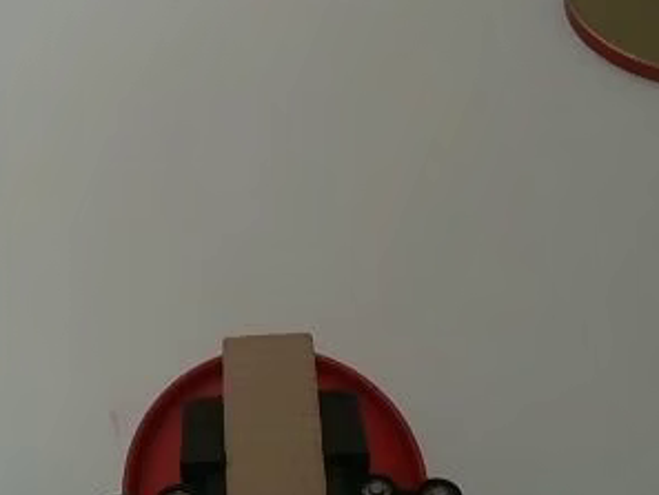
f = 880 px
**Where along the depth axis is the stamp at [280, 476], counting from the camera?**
0.156 m.

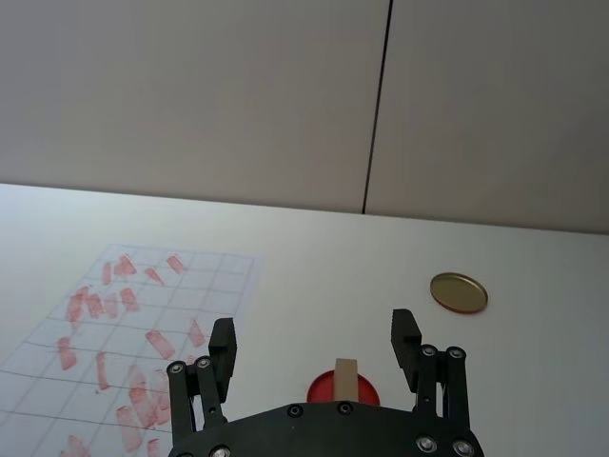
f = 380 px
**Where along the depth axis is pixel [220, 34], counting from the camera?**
0.463 m.

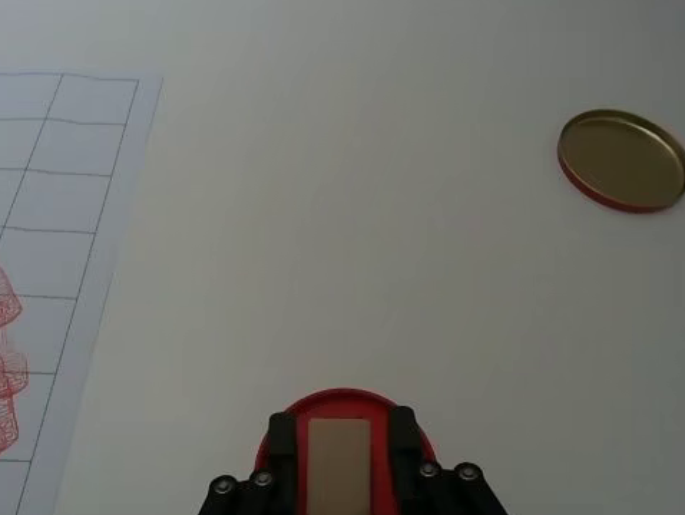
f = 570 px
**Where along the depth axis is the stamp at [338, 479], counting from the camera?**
0.148 m.

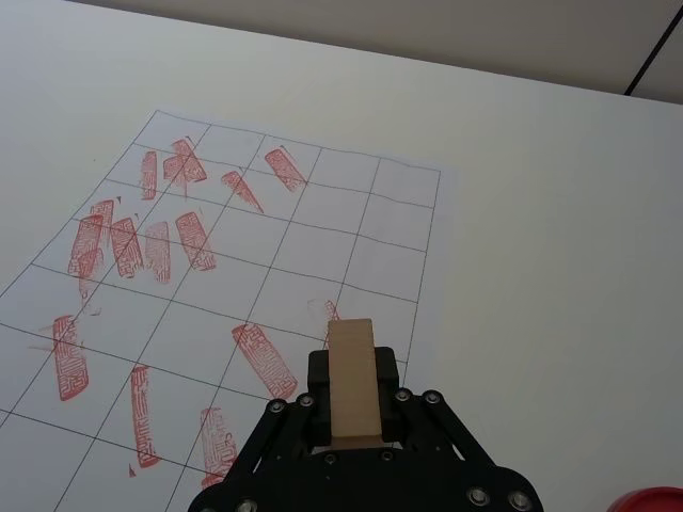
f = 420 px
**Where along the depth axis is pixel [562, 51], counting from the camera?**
0.323 m.

